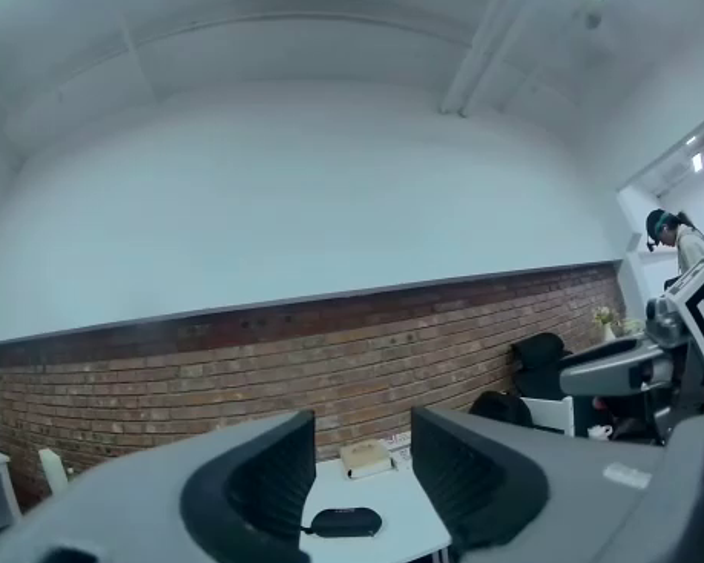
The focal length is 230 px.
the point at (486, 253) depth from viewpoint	1.1 metres
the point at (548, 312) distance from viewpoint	1.2 metres
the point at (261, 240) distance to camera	0.9 metres
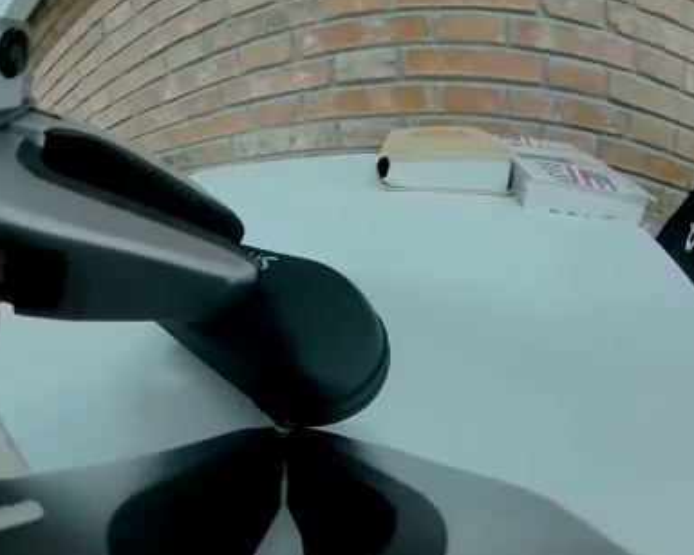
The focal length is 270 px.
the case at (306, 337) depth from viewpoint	0.1 metres
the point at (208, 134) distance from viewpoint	0.5 metres
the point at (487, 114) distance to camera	0.4 metres
